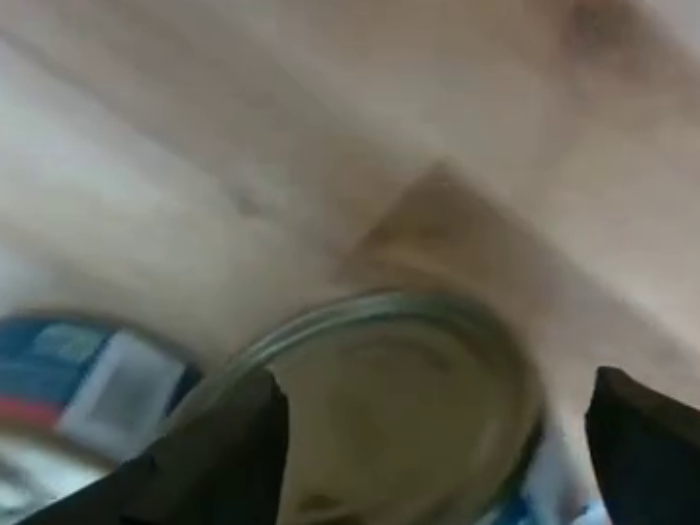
Question: Which one is less deep in the scene, the surface at (106,263) or the surface at (287,136)?
Answer: the surface at (287,136)

Question: What is the depth value of the surface at (695,4)? A rough figure will do. Don't use digits.
Answer: one hundred eight millimetres

Question: which is deeper the surface at (350,120) or the surface at (371,281)
Answer: the surface at (371,281)

Question: Is the surface at (608,71) more remote from the camera than the surface at (210,355)? (Y/N)
Answer: N

Question: I want to know how far the surface at (287,136) is from the surface at (210,355). A rough figure will do. Don't use digits.
Answer: sixty-nine millimetres

Question: The surface at (695,4) to the surface at (350,120), how far? A rough figure will do. Don't use digits.
Answer: sixty-four millimetres

